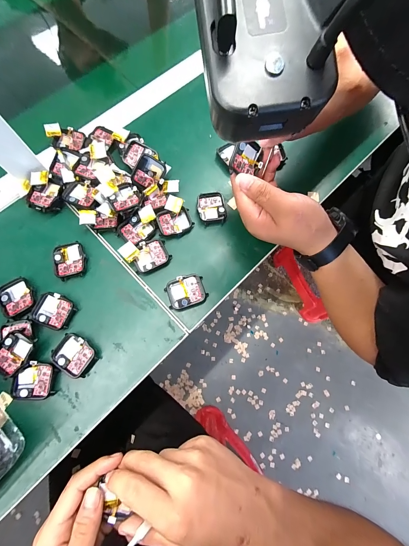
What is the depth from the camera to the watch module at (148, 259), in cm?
30.2
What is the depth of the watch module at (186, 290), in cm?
29.3
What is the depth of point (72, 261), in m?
0.297
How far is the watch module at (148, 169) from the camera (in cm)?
31.5
